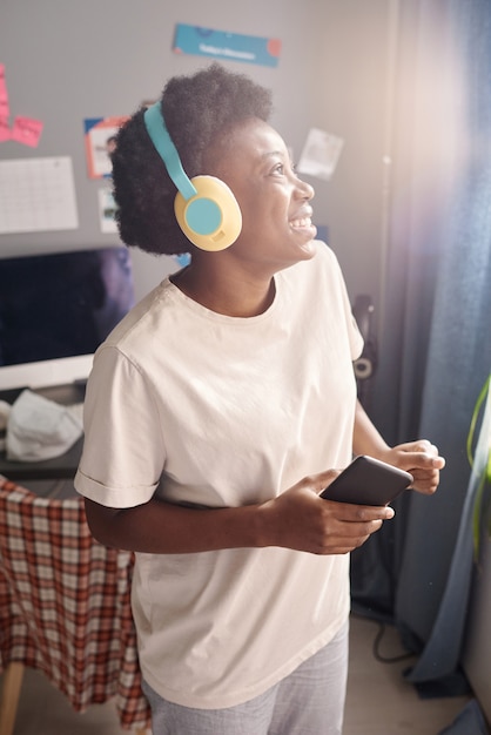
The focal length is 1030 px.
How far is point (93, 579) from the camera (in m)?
1.85
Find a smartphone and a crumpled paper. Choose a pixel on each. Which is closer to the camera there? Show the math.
Smartphone: at (368, 483), depth ≈ 121.5 cm
Crumpled paper: at (40, 429), depth ≈ 225.8 cm
Depths: 121.5 < 225.8
Closer: smartphone
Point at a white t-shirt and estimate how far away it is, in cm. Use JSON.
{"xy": [227, 454], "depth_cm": 127.7}
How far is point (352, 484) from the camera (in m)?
1.21
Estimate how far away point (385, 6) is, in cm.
242.9
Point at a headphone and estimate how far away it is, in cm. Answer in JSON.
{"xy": [196, 194], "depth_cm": 123.9}
